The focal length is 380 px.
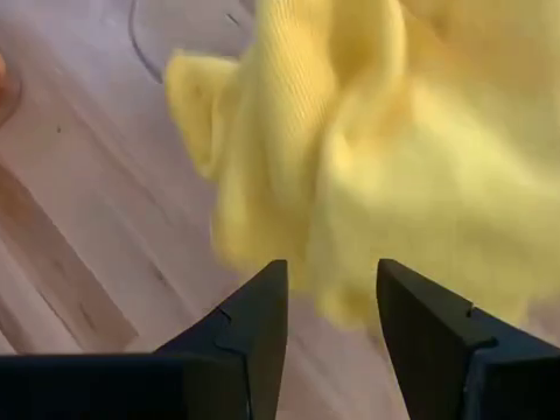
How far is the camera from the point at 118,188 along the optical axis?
0.298 meters

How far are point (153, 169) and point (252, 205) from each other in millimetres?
160

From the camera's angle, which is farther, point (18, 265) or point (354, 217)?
point (18, 265)

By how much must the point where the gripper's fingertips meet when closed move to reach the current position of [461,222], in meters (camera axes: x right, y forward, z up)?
(0.051, 0.029, 0.014)

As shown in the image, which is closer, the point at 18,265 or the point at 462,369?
the point at 462,369

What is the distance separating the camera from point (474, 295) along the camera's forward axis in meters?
0.146

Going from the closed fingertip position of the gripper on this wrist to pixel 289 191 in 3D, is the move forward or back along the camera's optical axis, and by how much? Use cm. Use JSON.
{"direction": "forward", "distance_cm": 4.0}

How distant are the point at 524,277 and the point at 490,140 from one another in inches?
2.18

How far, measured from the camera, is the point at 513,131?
14.6cm

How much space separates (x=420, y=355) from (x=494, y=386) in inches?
0.95

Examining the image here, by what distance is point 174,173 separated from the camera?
0.954ft

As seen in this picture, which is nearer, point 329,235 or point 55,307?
point 329,235

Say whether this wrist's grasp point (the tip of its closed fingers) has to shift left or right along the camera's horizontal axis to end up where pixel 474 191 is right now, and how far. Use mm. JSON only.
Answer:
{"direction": "right", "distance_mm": 55}

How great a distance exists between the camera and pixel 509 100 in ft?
0.486

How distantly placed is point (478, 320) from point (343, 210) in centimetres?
7.2

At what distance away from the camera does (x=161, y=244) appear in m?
0.290

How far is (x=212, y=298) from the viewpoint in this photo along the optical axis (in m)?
0.282

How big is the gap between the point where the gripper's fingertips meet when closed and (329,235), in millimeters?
30

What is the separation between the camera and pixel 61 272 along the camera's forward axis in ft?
0.992

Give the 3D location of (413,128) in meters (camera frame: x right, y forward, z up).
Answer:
(0.050, 0.139, 0.030)

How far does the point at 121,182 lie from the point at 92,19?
0.438 feet

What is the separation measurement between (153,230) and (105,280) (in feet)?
0.178

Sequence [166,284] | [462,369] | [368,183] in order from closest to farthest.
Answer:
[462,369] → [368,183] → [166,284]

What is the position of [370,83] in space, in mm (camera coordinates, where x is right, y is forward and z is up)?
(34, 141, 48)

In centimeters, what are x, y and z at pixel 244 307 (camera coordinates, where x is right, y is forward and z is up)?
(-0.7, 7.4, -1.9)

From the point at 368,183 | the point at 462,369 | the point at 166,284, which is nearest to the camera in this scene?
the point at 462,369

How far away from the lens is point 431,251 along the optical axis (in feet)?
0.461
